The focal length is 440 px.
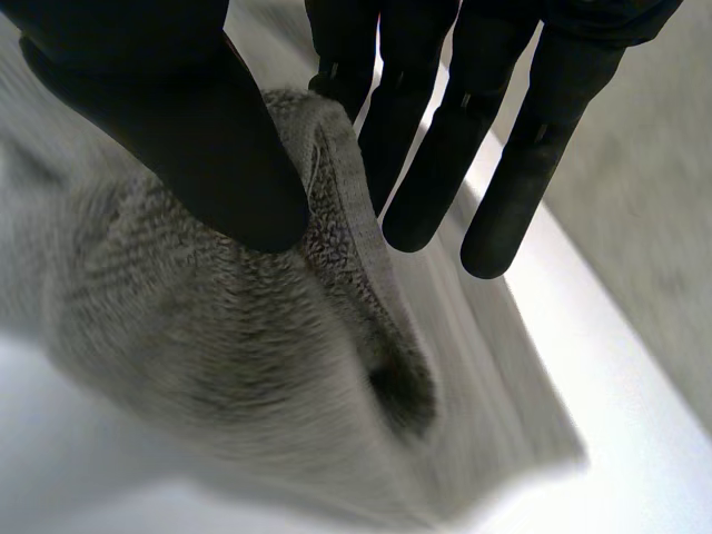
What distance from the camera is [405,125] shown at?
0.447 ft

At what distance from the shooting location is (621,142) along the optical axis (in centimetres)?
57.6

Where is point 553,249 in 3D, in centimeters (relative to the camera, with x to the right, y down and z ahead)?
(25.2, -1.7, 54.6)

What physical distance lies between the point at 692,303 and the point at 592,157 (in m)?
0.224

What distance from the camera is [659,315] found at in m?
0.560

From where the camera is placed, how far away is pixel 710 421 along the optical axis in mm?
531

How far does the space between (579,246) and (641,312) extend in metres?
0.116

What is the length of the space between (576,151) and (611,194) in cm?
7.6

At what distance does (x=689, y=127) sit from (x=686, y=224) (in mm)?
117

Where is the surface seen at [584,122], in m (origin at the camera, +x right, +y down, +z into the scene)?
(0.323, -0.195, 0.605)

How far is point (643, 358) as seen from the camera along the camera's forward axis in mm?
537

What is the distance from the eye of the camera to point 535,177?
12.2cm

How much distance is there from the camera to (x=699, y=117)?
0.520m

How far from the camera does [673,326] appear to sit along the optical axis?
550 millimetres

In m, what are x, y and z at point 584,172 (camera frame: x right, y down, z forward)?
(0.325, -0.126, 0.609)

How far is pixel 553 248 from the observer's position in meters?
0.549
